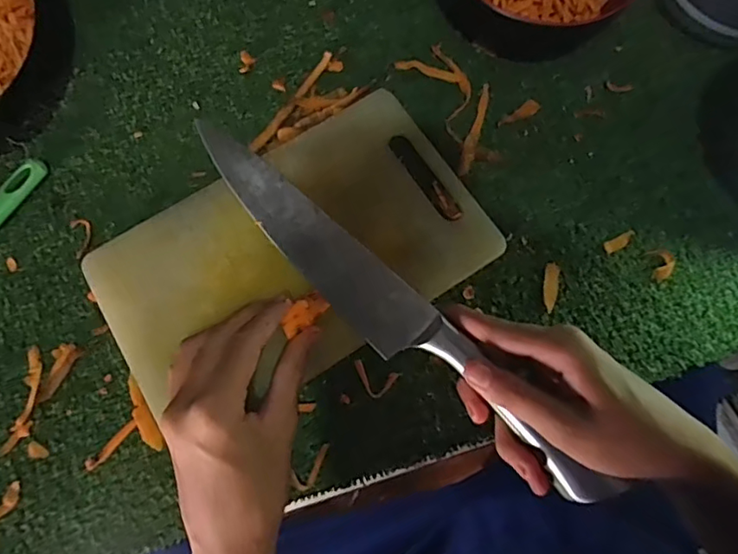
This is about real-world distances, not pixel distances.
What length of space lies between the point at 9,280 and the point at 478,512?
44.0 cm

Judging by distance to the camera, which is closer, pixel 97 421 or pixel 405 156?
pixel 97 421

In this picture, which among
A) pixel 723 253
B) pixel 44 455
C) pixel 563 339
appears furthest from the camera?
pixel 723 253

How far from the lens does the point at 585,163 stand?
40.2 centimetres

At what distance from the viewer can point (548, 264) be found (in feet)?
1.234

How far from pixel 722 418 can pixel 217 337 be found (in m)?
1.389

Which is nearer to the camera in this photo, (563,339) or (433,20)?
(563,339)

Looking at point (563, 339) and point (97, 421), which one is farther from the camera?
point (97, 421)

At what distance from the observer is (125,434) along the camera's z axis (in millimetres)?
342

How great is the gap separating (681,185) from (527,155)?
0.109 metres

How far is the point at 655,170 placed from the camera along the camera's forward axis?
15.78 inches

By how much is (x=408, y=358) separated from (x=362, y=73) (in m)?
0.212

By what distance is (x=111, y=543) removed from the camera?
0.328 m

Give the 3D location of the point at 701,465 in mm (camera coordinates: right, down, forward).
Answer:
(161, 90, 285)

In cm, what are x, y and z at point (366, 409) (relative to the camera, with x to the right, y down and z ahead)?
(-0.2, 7.9, 34.9)

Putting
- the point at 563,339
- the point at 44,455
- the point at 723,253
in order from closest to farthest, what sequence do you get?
the point at 563,339 < the point at 44,455 < the point at 723,253

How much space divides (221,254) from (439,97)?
19.5 cm

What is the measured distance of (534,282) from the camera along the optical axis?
0.373 metres

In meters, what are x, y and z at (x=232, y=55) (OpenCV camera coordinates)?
(-0.105, -0.170, 0.409)

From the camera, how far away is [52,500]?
332 millimetres

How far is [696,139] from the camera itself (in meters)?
0.407

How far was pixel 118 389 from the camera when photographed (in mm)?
352

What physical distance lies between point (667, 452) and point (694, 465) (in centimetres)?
1.4
